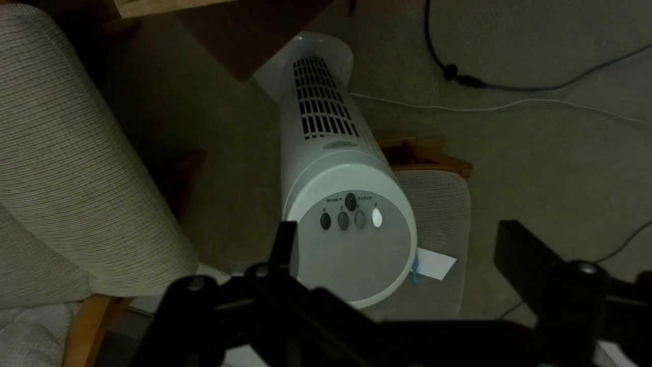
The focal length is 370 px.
**Say which is more distant from the camera: point (443,76) or point (298,175).
1) point (443,76) 2) point (298,175)**
1) point (443,76)

**What distance is point (406,316) from the camera at?
1) 50 centimetres 2) 101 centimetres**
2) 101 centimetres

**Checking: how far is point (225,234) from my camera right now?
1) 244 centimetres 2) 917 centimetres 3) 126 centimetres 4) 473 centimetres**
3) 126 centimetres

**What is the true 3D distance from point (537,201) to point (406,316)?
1) 74 centimetres 2) 38 centimetres**
1) 74 centimetres

